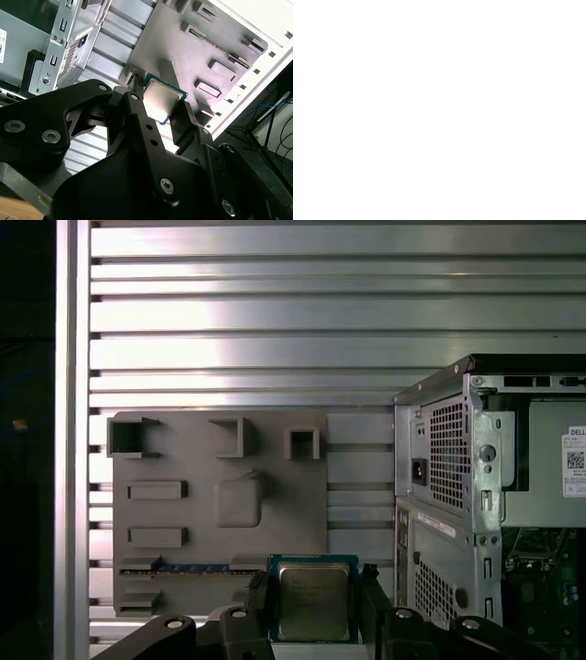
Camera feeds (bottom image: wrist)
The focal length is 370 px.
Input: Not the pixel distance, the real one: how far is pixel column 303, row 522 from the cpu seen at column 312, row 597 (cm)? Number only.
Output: 22.2
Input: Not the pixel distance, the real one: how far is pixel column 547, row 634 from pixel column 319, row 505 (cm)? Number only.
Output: 25.8
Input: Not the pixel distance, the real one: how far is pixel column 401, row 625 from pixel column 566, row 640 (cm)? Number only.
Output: 37.7
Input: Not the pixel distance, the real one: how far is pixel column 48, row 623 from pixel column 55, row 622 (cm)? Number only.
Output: 110.9
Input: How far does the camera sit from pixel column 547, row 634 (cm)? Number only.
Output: 35.4
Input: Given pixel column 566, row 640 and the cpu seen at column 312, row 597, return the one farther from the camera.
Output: pixel column 566, row 640
